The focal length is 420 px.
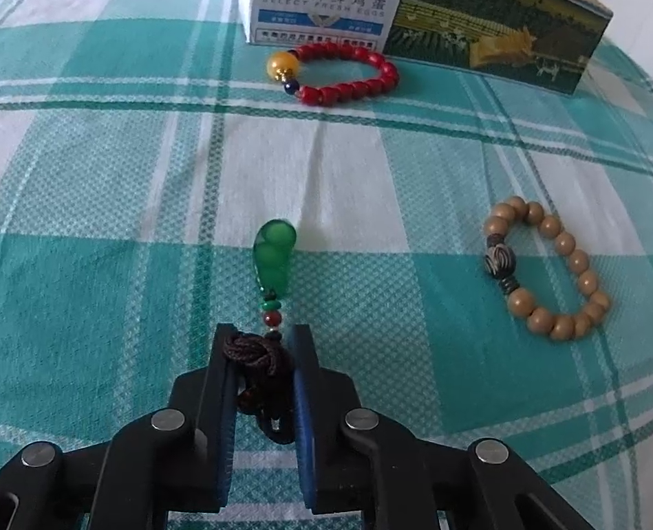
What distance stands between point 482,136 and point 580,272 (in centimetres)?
9.5

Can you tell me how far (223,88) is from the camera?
195 millimetres

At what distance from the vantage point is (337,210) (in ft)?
0.552

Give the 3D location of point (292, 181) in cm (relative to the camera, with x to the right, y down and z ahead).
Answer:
(-1.3, -3.4, 17.1)

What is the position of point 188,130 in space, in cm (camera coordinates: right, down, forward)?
(-6.0, -5.9, 17.3)

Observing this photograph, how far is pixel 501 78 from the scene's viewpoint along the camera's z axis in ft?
0.898

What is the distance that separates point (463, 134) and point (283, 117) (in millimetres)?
101

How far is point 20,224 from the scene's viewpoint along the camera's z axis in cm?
12.8

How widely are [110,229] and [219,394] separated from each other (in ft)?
0.283

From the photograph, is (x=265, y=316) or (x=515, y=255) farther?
(x=515, y=255)

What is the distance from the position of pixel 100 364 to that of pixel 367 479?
8.7cm

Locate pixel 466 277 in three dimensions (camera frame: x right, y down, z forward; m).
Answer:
(0.057, 0.006, 0.165)

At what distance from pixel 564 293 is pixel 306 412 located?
0.488 ft

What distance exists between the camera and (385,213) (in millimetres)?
173

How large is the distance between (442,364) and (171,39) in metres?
0.222

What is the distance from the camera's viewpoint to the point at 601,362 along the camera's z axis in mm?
159

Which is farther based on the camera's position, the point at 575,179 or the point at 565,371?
the point at 575,179

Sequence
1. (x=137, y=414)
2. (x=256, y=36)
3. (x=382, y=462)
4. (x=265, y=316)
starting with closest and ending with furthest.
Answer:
(x=382, y=462), (x=137, y=414), (x=265, y=316), (x=256, y=36)

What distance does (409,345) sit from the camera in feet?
0.472

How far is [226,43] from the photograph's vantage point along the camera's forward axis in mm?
219

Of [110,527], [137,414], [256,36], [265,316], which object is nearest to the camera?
[110,527]

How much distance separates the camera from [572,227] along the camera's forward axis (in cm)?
20.2

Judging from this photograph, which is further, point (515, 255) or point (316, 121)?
point (316, 121)
